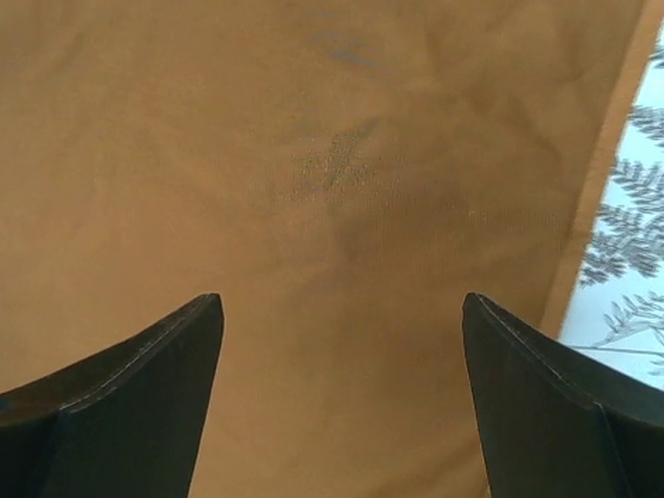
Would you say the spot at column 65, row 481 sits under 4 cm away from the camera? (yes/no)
No.
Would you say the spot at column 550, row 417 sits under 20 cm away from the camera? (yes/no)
Yes.
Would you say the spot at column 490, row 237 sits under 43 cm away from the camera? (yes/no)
Yes.
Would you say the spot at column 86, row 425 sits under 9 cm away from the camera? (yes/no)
Yes.
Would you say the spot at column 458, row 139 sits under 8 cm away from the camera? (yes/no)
No.
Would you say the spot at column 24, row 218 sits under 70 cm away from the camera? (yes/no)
Yes.
